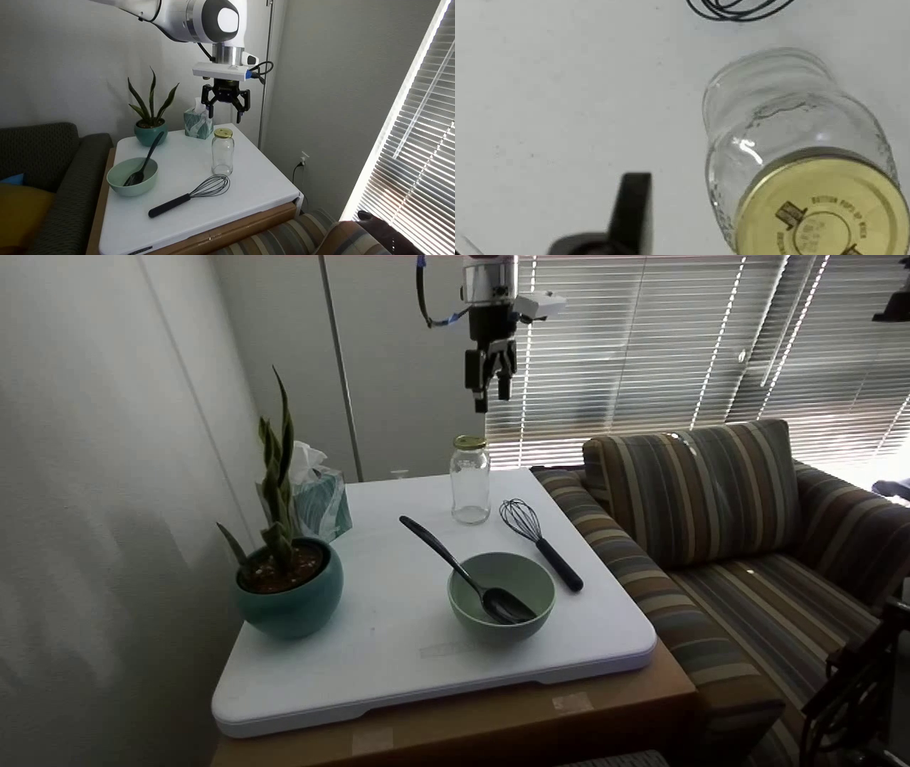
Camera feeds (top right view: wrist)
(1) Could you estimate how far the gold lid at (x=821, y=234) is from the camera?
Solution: 22.9 cm
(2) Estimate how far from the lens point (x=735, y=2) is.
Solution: 37.5 cm
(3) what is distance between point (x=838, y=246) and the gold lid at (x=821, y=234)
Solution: 0.8 cm
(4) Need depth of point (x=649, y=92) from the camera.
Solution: 40.3 cm
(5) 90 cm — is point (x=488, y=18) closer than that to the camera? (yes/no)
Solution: yes
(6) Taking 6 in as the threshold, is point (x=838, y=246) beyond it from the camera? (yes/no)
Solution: yes
